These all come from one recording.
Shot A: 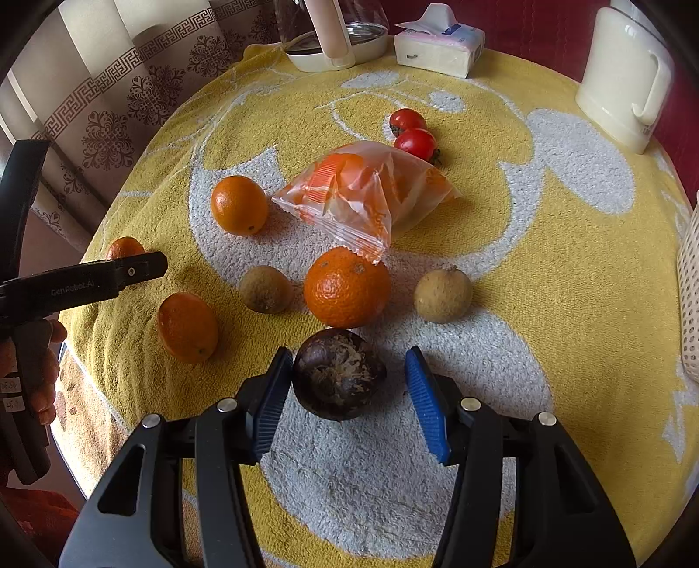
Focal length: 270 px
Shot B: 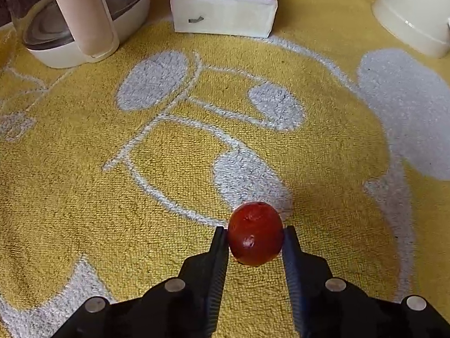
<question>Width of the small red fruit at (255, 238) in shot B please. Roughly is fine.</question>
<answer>1 inch</answer>
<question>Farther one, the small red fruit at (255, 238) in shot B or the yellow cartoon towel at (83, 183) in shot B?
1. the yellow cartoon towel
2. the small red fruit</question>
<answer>1.</answer>
